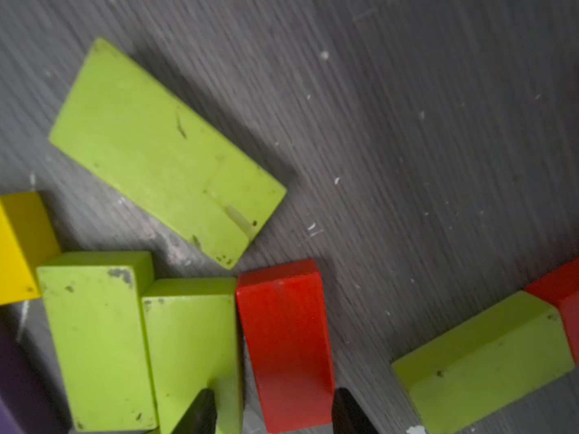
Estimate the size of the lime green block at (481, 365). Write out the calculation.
Actual span ≈ 5.8 cm
Edges: (412, 402), (562, 322)
Span in pixels = sqrt((562 - 412)^2 + (402 - 322)^2) = 170 px
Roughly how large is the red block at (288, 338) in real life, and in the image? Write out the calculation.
Actual span ≈ 5.9 cm
Edges: (274, 267), (306, 428)
Span in pixels = sqrt((306 - 274)^2 + (428 - 267)^2) = 164 px
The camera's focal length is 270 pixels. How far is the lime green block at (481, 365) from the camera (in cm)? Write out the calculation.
Distance = focal length * actual span / span in pixels = 270 * 5.8 / 170 = 9.2 cm
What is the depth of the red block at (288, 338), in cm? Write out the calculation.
Distance = focal length * actual span / span in pixels = 270 * 5.9 / 164 = 9.7 cm
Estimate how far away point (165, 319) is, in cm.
8.8
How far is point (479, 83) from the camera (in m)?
0.087
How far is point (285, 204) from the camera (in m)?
0.094
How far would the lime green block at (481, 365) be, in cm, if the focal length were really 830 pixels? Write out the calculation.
Distance = focal length * actual span / span in pixels = 830 * 5.8 / 170 = 28.3 cm
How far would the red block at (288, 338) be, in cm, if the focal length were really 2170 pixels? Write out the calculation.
Distance = focal length * actual span / span in pixels = 2170 * 5.9 / 164 = 78.1 cm
